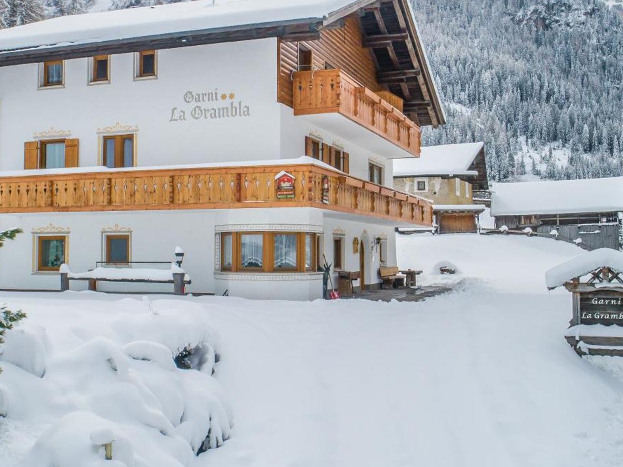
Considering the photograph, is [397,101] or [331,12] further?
[397,101]

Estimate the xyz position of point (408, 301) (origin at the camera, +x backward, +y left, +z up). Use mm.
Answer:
(-22049, -3023, -2116)

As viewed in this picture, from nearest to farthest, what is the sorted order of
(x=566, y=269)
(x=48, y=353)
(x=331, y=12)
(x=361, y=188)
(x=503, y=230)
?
1. (x=48, y=353)
2. (x=566, y=269)
3. (x=331, y=12)
4. (x=361, y=188)
5. (x=503, y=230)

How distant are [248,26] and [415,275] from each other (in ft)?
57.5

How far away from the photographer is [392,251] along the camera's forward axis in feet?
112

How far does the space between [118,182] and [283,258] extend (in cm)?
559

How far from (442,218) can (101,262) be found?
4557 cm

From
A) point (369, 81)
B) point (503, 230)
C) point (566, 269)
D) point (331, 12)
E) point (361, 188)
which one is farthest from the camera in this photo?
point (503, 230)

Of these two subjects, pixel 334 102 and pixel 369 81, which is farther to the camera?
pixel 369 81

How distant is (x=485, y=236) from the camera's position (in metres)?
56.3

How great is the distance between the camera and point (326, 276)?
21.3 metres

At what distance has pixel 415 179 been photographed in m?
63.5

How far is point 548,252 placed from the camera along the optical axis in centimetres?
5170

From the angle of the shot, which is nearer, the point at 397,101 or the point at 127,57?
the point at 127,57

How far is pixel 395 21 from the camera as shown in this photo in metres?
27.9

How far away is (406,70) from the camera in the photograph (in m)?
31.0

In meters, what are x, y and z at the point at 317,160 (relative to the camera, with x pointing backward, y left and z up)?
(-19.99, -0.16, 2.10)

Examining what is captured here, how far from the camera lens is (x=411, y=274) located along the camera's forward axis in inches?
1193

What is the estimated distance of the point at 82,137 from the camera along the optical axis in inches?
903

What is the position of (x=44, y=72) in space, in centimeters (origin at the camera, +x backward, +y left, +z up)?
(-2354, 926, 557)

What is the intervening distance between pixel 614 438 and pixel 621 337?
414 centimetres

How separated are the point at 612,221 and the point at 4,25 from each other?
62.6 m

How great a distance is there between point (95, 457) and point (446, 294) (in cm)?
1980
